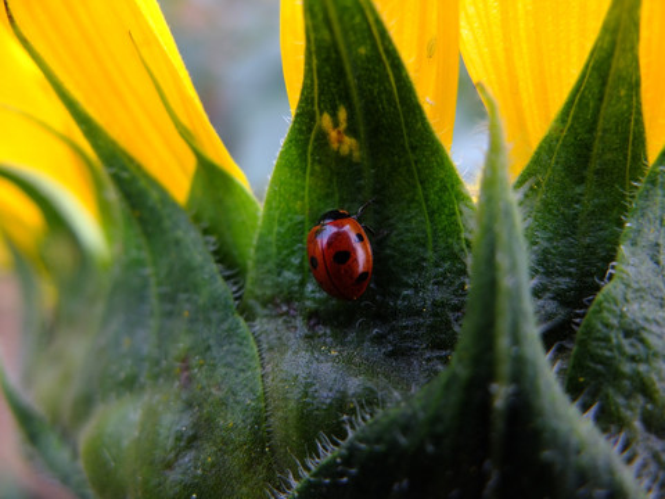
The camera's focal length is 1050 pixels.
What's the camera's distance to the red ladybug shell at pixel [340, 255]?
8 cm, roughly.
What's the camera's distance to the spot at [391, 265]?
8 cm, roughly.
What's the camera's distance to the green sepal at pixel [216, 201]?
9 cm, roughly.
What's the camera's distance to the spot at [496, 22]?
8 cm, roughly.
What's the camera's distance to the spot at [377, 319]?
8 cm, roughly.
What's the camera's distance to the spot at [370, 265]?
8 cm, roughly.
